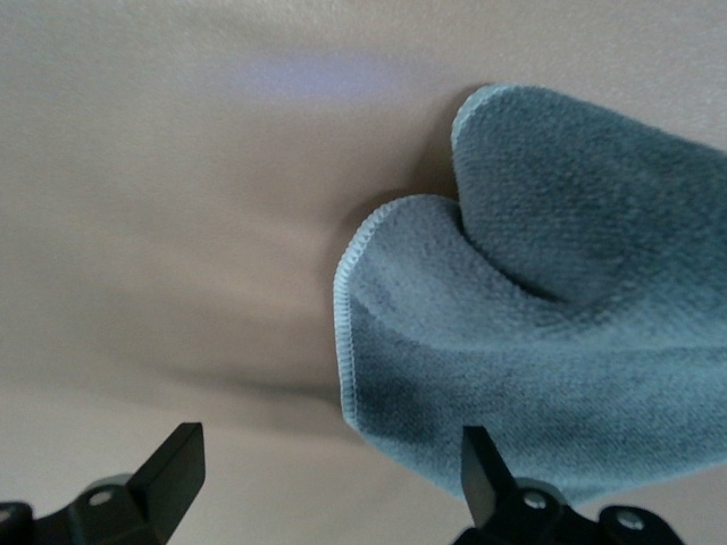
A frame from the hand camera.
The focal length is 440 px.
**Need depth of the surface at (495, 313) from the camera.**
approx. 114 millimeters

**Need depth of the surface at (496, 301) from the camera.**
approx. 114 millimeters

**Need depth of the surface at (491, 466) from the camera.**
approx. 120 millimeters

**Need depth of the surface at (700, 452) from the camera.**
approx. 166 millimeters

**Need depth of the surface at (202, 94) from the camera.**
approx. 125 millimeters

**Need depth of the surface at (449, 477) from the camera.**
approx. 174 millimeters

